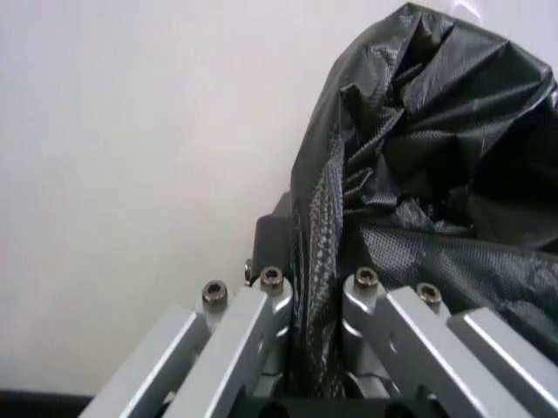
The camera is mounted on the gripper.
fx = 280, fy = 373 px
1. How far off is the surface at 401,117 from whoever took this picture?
14.0 centimeters
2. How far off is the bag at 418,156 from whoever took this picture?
15.6 centimeters
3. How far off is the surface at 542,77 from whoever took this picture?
15.2 centimeters
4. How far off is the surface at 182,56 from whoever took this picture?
33.8 centimeters
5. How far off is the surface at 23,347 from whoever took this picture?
41.6 centimeters
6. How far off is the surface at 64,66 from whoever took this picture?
32.0 centimeters
